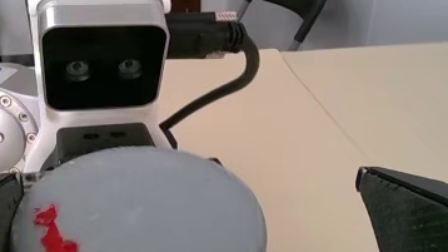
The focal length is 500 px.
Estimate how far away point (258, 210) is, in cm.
9.6
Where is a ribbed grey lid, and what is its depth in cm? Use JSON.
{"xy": [167, 228], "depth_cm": 9.1}
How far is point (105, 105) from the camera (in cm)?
17.8
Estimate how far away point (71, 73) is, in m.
0.164
